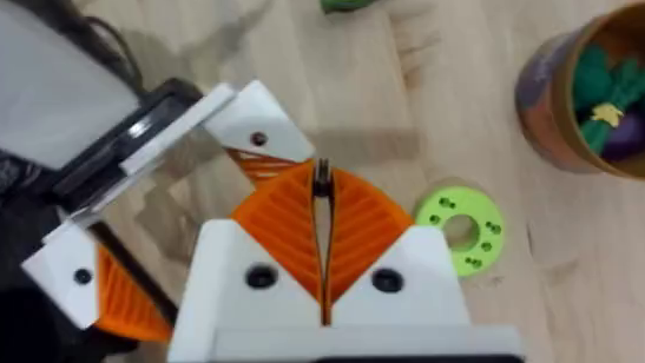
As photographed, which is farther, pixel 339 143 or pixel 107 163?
pixel 339 143

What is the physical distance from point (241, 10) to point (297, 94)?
0.097 m

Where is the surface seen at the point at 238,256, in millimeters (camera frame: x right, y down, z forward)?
(-24, 22, 126)

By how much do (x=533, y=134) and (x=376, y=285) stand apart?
35.2 cm

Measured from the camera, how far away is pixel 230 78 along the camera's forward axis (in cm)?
41.2

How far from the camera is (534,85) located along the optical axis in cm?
38.4

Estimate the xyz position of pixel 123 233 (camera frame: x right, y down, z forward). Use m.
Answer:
(-0.197, 0.052, 0.424)

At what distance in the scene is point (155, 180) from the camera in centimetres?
41.9

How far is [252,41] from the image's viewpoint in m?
0.409

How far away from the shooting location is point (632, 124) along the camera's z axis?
0.386 meters

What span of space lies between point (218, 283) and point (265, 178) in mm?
140

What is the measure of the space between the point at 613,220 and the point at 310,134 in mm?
321

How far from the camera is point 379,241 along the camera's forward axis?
13.8 cm

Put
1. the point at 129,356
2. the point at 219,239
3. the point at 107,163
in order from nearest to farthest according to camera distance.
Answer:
1. the point at 219,239
2. the point at 107,163
3. the point at 129,356

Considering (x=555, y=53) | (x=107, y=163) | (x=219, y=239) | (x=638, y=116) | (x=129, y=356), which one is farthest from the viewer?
(x=129, y=356)

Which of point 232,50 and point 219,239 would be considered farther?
point 232,50

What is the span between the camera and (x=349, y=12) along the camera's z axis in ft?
1.348

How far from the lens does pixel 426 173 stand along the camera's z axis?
432 millimetres

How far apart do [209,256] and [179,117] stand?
0.419 feet

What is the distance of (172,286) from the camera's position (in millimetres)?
432

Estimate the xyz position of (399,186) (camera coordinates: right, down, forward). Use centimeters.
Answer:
(7.6, 0.5, 43.2)

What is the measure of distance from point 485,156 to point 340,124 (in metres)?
0.148
